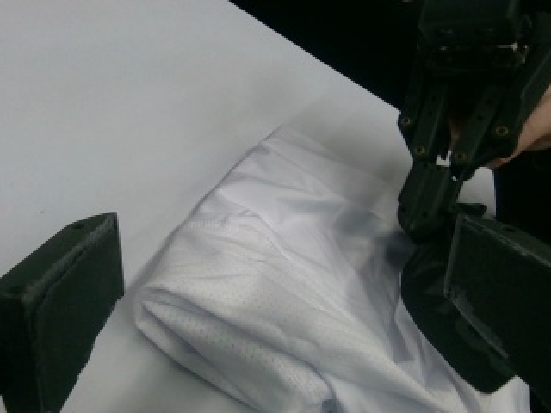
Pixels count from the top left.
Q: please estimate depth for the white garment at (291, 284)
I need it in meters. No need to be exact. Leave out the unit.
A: 0.16
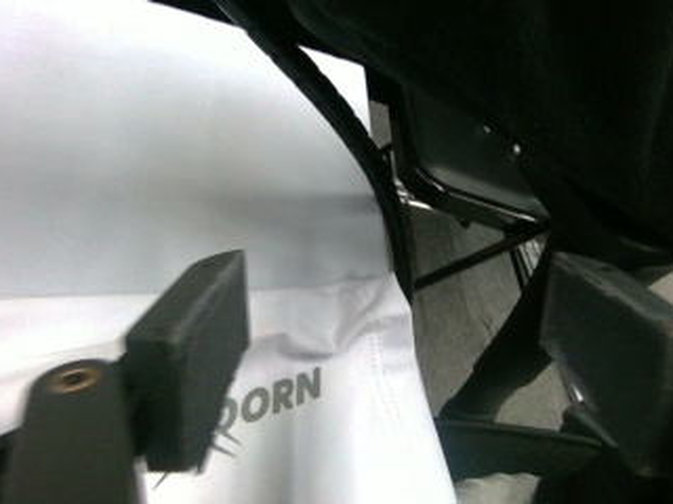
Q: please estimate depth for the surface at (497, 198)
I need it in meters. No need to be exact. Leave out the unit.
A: 0.71
